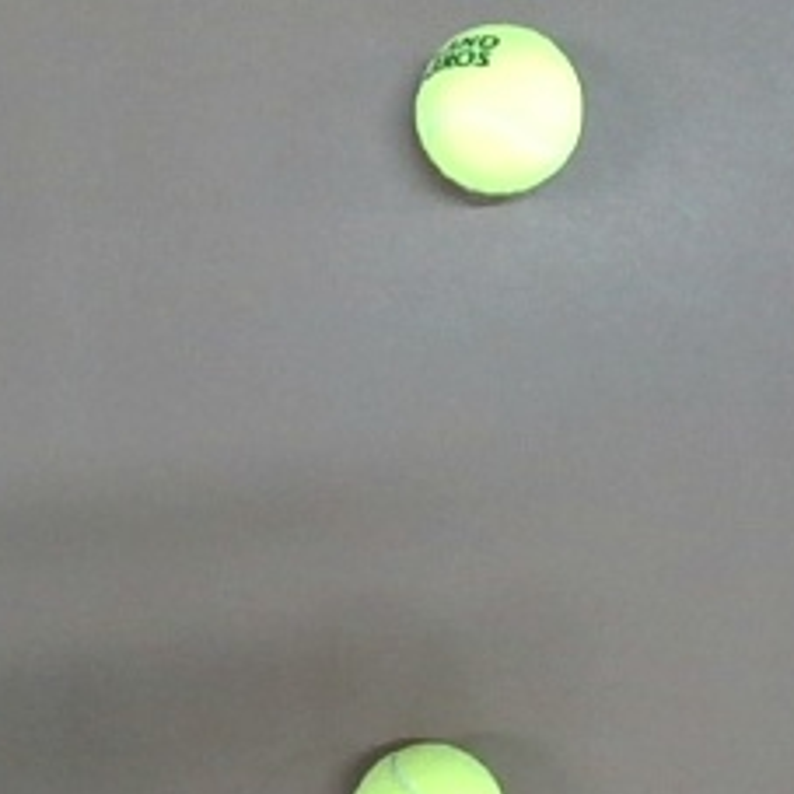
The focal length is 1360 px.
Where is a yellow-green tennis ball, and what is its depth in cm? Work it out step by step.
Position in the image: (498, 96)
Edge pixels: (500, 26), (500, 194)
Apparent size = 194 - 26 = 168 px
True size ≈ 6.5 cm
Depth = focal length × true size / apparent size = 1360 × 6.5 / 168 = 52.6 cm
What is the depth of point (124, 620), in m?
0.58
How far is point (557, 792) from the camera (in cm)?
58.9
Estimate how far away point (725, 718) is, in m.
0.59
